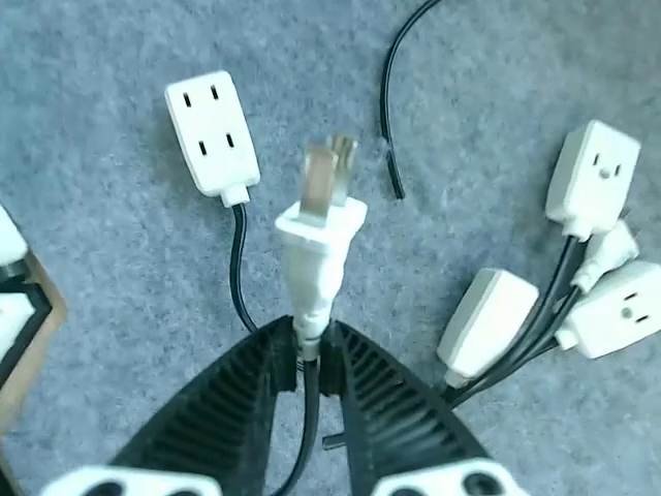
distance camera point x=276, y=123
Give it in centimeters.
Depth: 22.6 cm.
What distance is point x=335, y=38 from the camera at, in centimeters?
I'd say 23.2 cm.
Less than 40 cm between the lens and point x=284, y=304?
yes
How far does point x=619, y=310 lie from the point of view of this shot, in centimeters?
Around 21.4 cm.
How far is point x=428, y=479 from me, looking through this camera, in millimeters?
77 mm.
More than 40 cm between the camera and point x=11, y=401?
no
